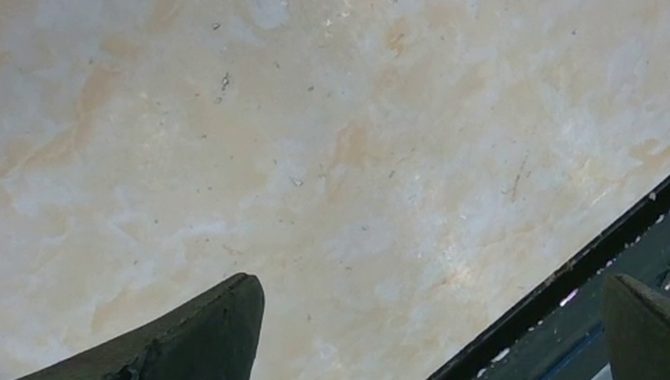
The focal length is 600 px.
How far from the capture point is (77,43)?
0.197 m

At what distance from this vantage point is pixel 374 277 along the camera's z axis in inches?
11.86

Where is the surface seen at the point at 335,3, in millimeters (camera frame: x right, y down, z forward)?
(1, -69, 226)

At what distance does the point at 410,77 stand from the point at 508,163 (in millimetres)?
86

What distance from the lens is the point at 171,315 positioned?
0.391 feet

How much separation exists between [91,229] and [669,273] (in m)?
0.421

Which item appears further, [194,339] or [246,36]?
[246,36]

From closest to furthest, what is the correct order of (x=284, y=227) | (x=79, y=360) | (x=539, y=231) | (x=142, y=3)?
(x=79, y=360), (x=142, y=3), (x=284, y=227), (x=539, y=231)

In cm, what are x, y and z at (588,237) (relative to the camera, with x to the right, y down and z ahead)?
(17.1, 3.2, 38.0)

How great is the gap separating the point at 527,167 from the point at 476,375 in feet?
0.513

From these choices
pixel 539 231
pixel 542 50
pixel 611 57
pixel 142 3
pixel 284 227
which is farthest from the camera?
pixel 539 231

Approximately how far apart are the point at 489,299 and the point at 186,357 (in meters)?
0.279

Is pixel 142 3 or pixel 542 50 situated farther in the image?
pixel 542 50

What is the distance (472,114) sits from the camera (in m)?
0.283

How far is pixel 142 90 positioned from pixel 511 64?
165 mm

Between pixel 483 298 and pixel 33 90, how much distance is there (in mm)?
258

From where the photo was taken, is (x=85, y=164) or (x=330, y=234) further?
(x=330, y=234)

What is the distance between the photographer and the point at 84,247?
0.227 meters

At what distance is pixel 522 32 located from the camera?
27.3 cm

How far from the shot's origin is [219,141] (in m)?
0.231

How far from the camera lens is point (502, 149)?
30.3 centimetres

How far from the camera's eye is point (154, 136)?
8.68 inches

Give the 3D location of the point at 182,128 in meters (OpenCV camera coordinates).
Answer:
(-0.053, -0.021, 0.223)
